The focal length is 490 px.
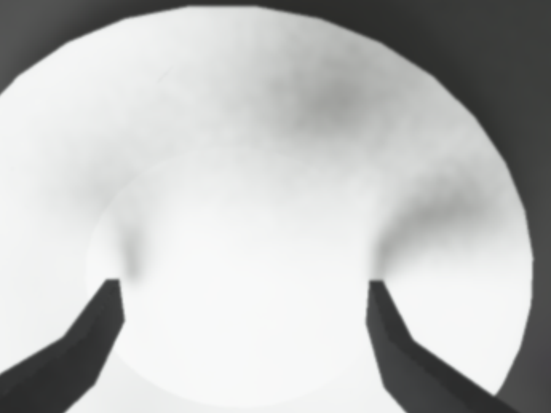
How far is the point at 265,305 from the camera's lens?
17.3 centimetres

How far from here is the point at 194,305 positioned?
172mm

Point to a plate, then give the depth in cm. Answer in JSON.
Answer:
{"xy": [233, 251], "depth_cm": 16.5}

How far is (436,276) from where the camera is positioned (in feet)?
0.529

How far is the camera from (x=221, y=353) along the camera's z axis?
18.0cm

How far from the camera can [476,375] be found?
0.165m

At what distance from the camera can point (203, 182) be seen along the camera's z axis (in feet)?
0.510

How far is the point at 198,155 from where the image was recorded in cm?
15.2

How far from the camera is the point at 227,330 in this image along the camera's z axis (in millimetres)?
176
